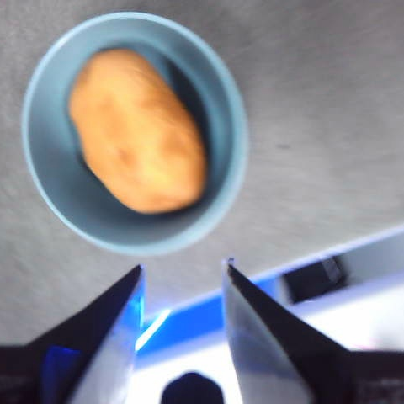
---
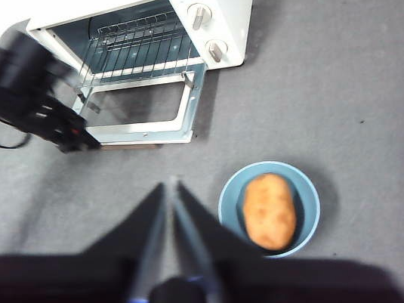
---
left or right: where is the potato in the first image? left
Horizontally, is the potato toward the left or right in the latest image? right
